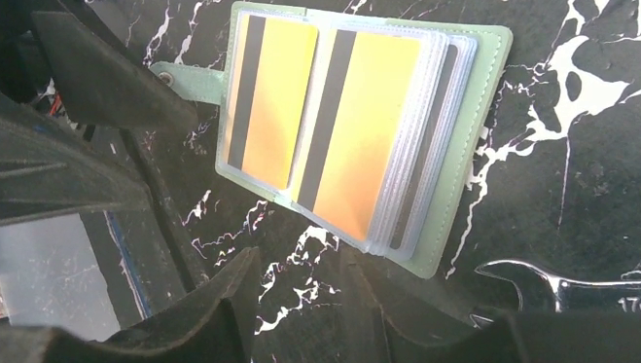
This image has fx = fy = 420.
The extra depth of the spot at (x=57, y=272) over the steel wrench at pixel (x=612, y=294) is 34 cm.
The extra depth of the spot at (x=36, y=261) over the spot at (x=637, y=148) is 40 cm.
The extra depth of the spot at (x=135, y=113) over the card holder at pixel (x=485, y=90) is 6 cm.
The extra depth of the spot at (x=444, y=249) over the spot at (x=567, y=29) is 3 cm.
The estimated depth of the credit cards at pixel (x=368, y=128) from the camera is 18 cm.
